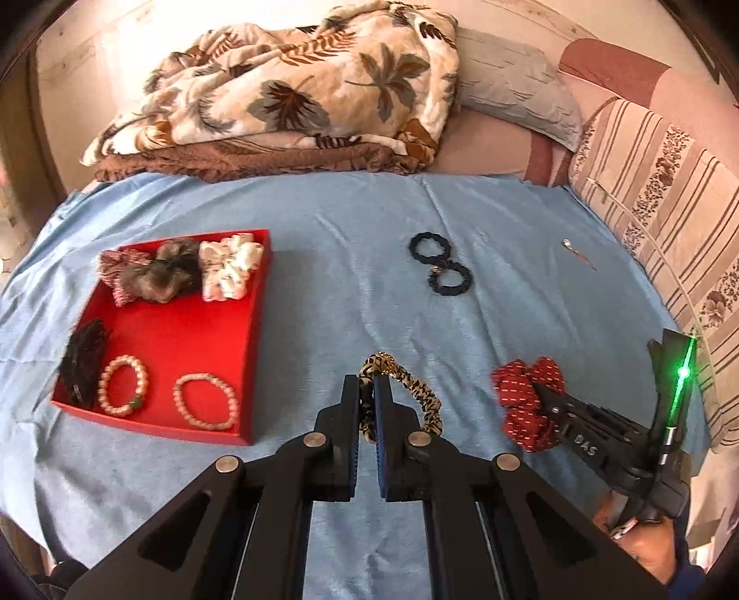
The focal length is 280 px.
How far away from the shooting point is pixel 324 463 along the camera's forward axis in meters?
0.071

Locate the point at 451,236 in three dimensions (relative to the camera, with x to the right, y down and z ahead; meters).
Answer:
(0.121, -0.105, 0.387)

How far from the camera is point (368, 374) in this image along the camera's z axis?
125mm

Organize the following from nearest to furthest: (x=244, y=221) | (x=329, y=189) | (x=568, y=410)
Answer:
(x=568, y=410) → (x=244, y=221) → (x=329, y=189)

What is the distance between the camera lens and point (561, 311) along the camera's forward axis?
30.9cm

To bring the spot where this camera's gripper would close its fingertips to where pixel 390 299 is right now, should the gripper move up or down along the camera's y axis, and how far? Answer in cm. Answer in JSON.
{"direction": "up", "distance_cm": 4.4}

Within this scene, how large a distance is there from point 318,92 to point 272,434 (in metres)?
0.497

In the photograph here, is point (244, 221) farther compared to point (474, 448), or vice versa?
point (244, 221)

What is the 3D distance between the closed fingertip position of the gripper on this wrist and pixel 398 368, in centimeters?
1.7

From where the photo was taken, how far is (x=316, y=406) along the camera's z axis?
223mm

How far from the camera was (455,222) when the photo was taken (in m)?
0.411

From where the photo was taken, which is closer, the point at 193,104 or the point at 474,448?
the point at 474,448

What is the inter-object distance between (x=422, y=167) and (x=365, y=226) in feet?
0.831

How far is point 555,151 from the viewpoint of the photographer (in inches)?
21.23

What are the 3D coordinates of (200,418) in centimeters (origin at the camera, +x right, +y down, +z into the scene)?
(-14.1, 9.3, 19.8)

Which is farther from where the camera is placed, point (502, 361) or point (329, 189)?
point (329, 189)

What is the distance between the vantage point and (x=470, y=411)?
0.227 metres

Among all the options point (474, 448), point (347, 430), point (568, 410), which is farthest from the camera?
point (474, 448)

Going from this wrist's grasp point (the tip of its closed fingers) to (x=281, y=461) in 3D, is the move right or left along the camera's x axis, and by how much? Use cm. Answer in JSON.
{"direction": "left", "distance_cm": 2.3}

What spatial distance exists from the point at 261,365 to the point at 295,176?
15.26 inches

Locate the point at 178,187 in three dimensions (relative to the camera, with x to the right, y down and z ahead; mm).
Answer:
(-367, -237, 425)

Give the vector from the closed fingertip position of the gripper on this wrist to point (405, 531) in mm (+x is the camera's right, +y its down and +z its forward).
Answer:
(28, 127, 27)

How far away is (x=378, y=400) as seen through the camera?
0.102 metres

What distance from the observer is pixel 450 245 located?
1.188 feet

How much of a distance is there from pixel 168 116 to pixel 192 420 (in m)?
0.568

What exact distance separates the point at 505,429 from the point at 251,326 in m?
0.241

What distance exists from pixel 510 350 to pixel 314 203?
34.4 cm
